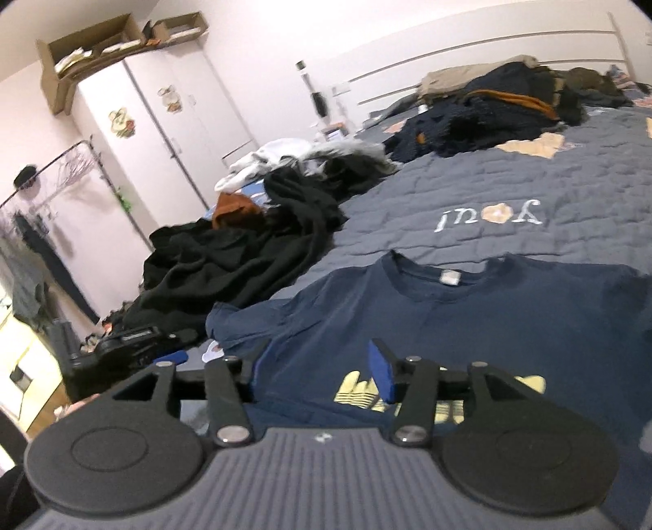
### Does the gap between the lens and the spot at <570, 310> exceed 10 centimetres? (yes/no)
Yes.

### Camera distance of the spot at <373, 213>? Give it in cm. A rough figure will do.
67

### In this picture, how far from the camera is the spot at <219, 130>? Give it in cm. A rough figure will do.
223

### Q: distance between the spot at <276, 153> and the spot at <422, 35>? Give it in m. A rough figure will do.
1.10

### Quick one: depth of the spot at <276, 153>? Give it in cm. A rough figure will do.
127

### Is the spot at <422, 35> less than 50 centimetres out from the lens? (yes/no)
No.

